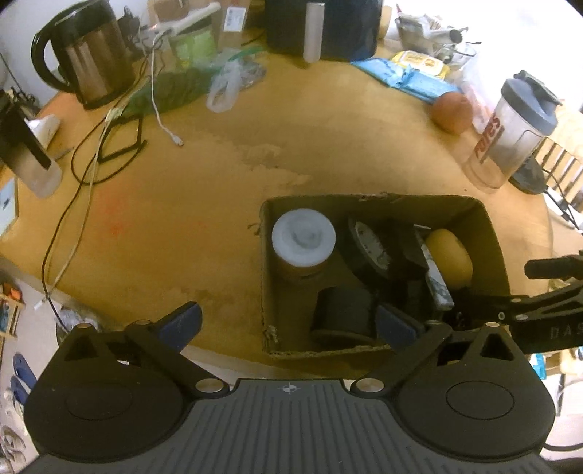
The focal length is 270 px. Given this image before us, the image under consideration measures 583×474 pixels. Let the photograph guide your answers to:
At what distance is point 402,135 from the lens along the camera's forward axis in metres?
0.386

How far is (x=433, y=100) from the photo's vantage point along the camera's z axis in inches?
16.65

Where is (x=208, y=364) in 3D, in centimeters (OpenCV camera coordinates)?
(-7.9, 12.0, 24.0)

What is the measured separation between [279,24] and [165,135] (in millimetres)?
342

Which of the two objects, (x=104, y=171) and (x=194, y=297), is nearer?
(x=194, y=297)

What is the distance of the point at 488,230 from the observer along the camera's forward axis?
0.744 feet

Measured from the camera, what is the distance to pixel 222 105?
16.05 inches

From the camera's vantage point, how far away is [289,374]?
24.1 cm

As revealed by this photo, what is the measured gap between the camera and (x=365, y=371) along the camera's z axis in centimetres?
24.0

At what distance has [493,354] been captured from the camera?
2.76 inches

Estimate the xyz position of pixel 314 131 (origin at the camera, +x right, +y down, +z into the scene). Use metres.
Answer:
(0.038, -0.168, 0.383)

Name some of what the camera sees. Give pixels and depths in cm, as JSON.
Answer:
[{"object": "black cylinder", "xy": [344, 315], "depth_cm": 20.6}, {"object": "table", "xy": [204, 204], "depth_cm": 32.4}]

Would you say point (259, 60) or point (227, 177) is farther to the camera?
point (259, 60)

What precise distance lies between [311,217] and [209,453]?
0.695 ft

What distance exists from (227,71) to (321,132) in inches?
8.93

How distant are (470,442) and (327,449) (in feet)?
0.099

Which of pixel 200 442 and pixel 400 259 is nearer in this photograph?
pixel 200 442

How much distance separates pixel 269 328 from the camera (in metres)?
0.189
